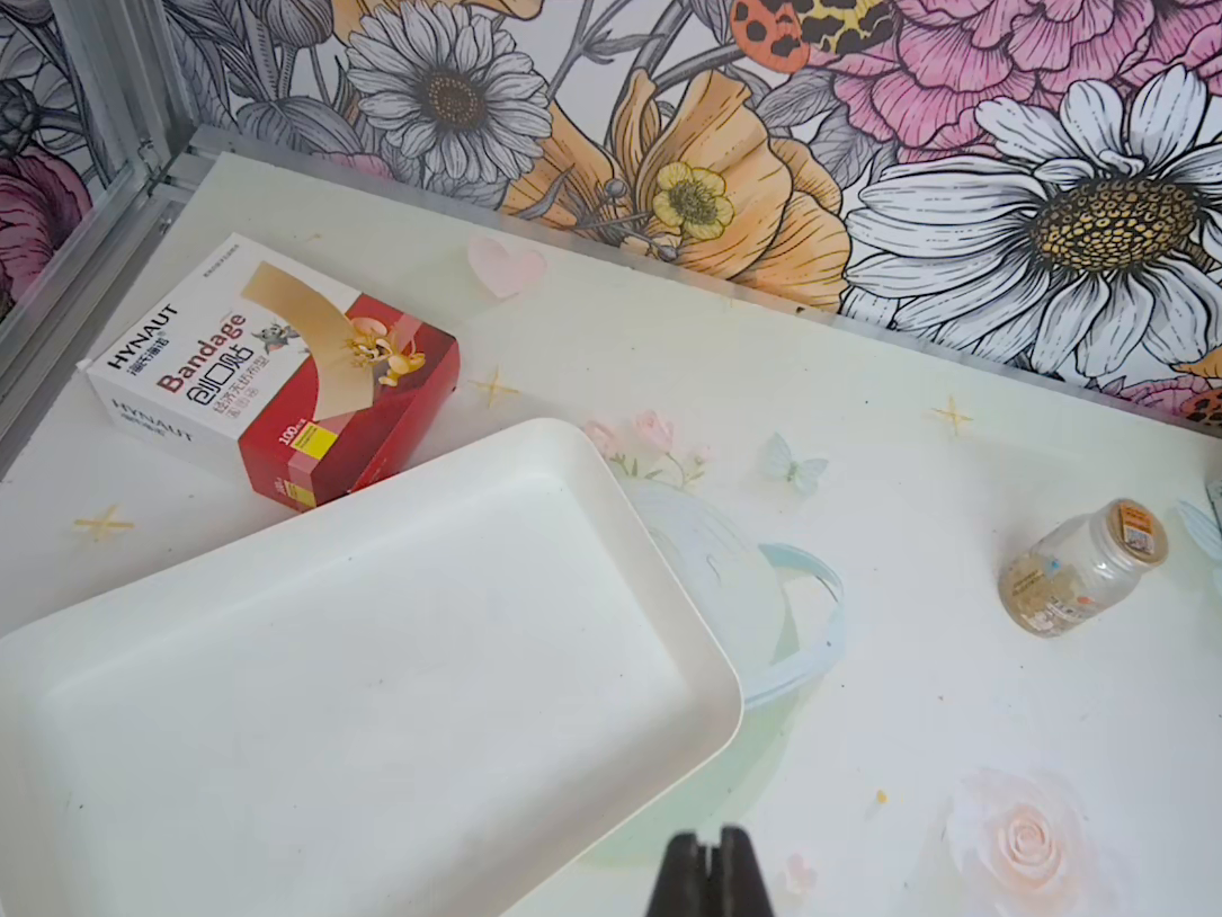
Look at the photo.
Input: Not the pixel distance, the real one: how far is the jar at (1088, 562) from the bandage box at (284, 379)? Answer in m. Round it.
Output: Just about 0.44 metres.
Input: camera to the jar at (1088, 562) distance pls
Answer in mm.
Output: It's about 434 millimetres away.
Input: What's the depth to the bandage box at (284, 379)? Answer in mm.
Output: Around 375 millimetres.
